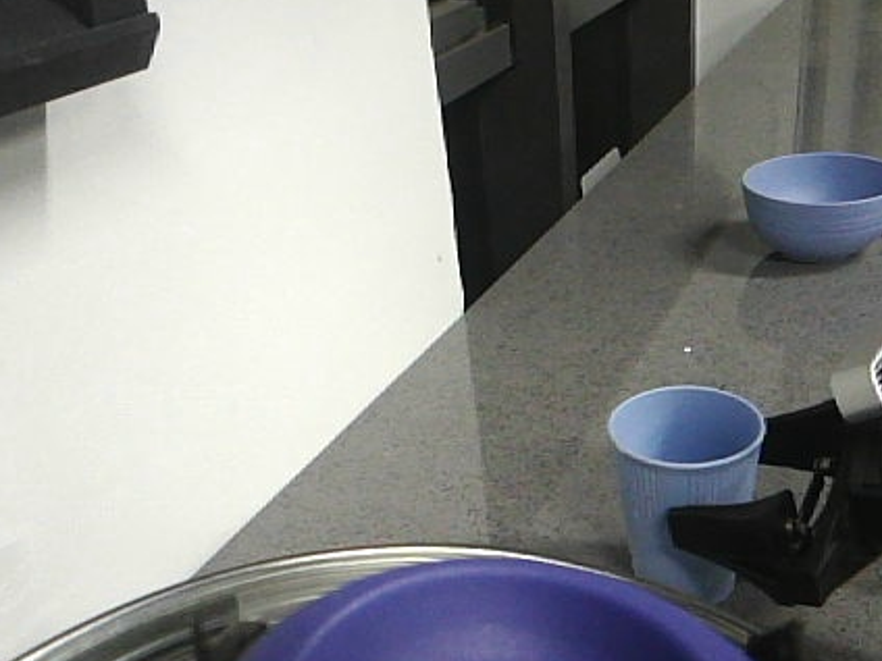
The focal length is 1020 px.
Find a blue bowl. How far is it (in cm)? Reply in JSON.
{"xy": [818, 206], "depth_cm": 86.8}
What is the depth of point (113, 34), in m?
0.425
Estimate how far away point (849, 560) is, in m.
0.460
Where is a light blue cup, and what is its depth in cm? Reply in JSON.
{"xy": [685, 439], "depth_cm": 54.6}
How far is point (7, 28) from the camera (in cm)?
39.4
